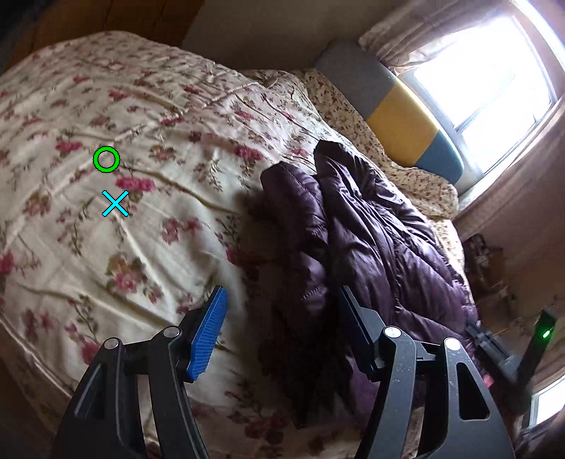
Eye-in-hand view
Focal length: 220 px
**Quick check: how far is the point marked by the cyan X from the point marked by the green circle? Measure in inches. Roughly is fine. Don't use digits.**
Two inches.

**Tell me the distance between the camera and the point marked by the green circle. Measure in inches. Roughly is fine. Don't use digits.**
Five inches.

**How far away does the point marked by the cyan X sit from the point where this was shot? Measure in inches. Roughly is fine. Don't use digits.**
Five inches.

